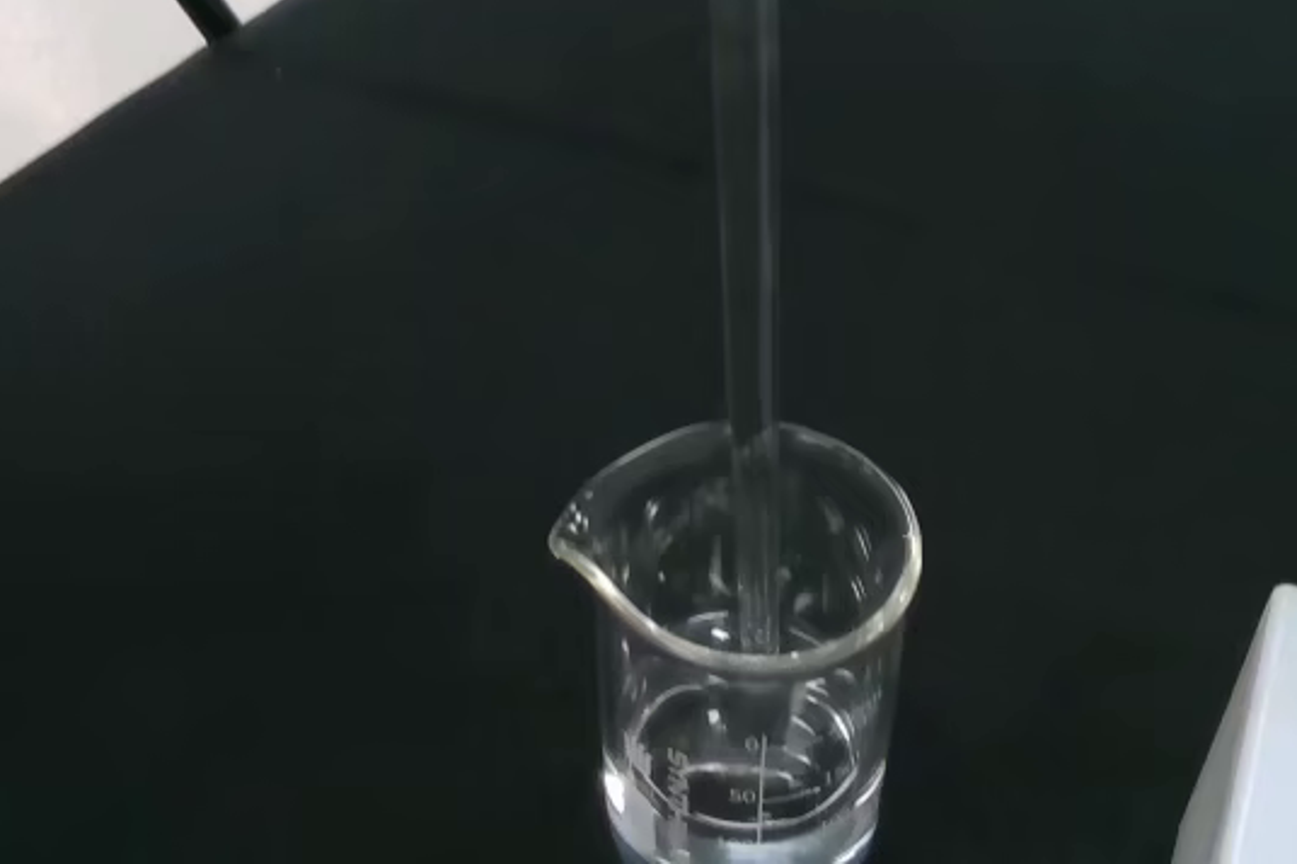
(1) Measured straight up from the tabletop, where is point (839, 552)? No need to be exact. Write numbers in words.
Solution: three inches
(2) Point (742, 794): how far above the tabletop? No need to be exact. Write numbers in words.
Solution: two inches
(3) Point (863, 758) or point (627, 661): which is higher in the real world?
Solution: point (627, 661)
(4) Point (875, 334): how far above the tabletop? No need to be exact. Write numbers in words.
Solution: zero inches
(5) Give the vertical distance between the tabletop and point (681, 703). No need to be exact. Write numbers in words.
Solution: three inches
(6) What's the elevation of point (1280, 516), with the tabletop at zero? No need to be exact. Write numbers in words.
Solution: zero inches
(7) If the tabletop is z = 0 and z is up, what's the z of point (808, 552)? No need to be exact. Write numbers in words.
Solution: three inches
